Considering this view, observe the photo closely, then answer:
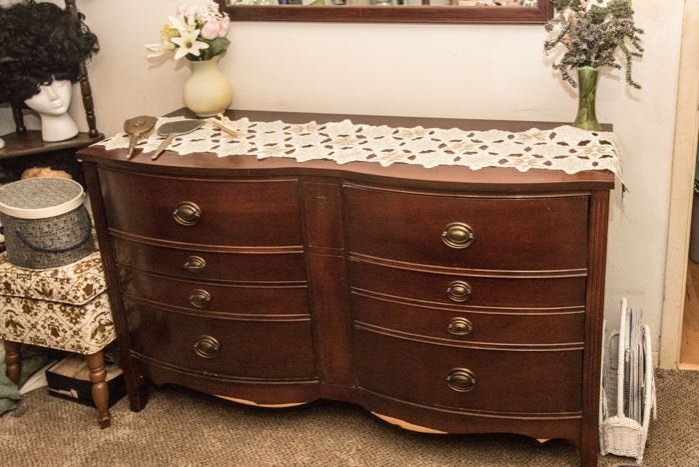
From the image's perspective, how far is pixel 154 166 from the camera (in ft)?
7.66

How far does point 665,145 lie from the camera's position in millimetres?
2559

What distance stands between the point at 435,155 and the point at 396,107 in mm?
551

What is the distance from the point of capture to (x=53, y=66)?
292 centimetres

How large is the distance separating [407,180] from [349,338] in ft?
1.84

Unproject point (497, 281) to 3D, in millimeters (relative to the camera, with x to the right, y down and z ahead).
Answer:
(390, 126, 2139)

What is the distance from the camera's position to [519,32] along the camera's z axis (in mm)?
2518

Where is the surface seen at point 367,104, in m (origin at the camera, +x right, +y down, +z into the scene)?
(0.06, -0.44, 2.78)

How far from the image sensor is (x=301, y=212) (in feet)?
7.49

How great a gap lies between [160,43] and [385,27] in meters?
0.86

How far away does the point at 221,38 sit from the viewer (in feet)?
8.95

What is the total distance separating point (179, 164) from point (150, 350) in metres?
0.70

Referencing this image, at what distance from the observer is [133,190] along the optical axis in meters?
2.42

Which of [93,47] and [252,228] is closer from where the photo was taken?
[252,228]

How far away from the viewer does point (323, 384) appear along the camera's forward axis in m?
2.50

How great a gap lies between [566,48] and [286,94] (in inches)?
38.5

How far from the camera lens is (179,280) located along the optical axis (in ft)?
8.15

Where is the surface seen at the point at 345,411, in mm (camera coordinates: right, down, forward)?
(-15, 594, 2721)

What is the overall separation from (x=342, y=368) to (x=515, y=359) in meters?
0.53

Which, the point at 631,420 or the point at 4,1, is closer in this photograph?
the point at 631,420
